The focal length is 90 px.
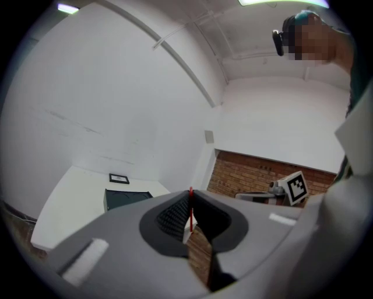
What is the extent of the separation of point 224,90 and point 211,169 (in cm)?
157.4

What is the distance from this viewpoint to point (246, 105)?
1.205 metres

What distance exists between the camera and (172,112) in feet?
2.833

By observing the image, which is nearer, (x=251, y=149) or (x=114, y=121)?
(x=114, y=121)

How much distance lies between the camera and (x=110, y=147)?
52.1 cm

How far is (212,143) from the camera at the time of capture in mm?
1337

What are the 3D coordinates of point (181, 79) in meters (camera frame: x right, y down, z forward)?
(-0.064, -0.800, 0.852)

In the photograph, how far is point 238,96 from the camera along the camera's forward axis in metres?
1.344

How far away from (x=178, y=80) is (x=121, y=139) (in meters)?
0.826

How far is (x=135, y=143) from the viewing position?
0.664m

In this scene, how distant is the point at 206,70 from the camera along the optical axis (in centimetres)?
106.4

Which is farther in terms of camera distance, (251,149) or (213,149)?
(213,149)

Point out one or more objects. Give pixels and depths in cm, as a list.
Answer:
- box [125, 198]: 32.2 cm

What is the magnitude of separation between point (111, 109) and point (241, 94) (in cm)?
190.0

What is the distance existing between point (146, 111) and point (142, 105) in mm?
61

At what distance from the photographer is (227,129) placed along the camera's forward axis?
51.23 inches

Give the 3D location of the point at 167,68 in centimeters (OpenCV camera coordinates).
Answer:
(-19.9, -82.5, 69.9)

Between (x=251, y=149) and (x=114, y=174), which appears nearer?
(x=114, y=174)
